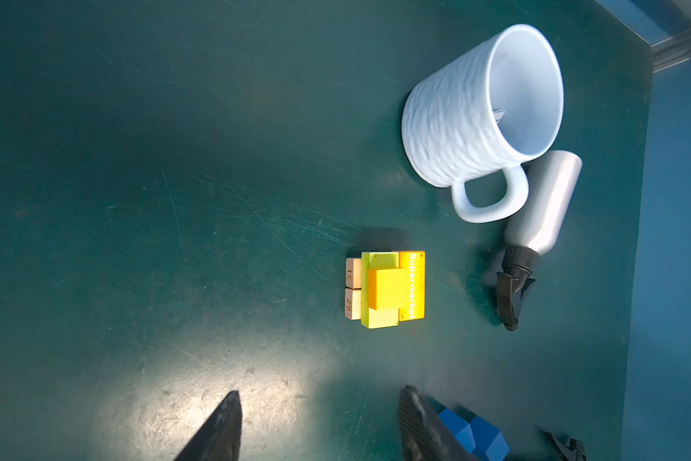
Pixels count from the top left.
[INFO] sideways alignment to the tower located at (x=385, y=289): Right: 2 inches.
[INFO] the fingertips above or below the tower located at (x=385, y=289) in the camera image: Below.
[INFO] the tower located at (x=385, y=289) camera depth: 8 inches.
